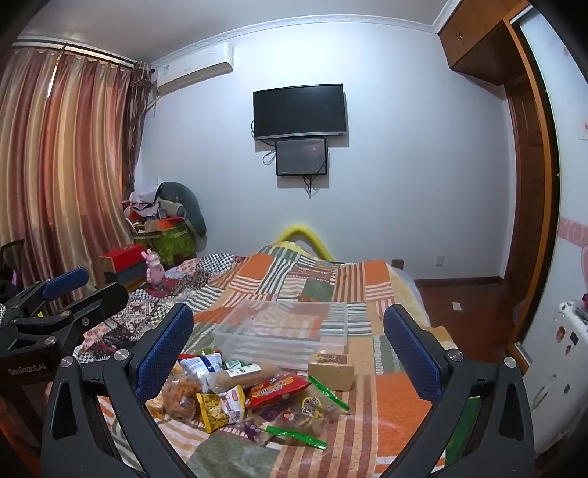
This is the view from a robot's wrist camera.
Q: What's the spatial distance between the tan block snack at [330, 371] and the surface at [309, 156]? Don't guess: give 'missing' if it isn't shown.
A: 154.6 cm
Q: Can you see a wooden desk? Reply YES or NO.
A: NO
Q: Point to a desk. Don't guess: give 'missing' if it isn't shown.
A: missing
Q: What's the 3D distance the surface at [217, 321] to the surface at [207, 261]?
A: 81.8 cm
